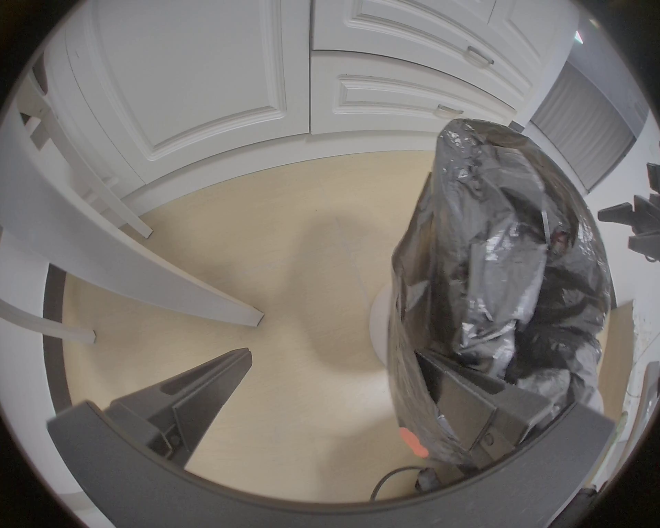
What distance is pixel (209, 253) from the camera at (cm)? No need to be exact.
~32 cm
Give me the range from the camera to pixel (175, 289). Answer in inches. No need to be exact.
~4 in
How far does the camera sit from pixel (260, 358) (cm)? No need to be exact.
~26 cm
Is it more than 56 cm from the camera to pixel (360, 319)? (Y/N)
N
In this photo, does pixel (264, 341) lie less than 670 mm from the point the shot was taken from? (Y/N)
Y
